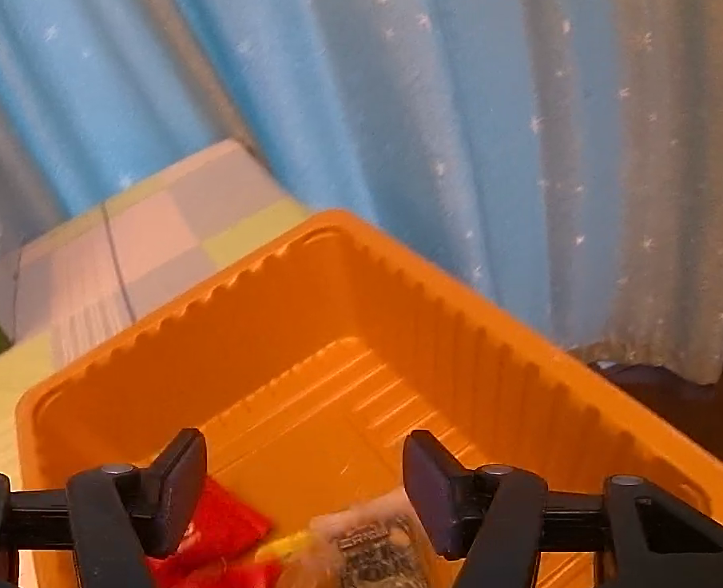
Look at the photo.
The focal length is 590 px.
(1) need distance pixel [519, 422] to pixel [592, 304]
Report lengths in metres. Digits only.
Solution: 0.94
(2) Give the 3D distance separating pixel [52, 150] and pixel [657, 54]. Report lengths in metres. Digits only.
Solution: 0.86
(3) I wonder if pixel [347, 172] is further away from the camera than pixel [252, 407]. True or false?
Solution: true
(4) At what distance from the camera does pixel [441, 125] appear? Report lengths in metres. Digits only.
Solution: 0.75
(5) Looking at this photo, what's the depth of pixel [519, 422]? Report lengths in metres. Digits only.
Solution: 0.24
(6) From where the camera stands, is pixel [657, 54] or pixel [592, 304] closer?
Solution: pixel [657, 54]
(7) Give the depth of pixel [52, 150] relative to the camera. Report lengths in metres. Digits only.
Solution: 0.69
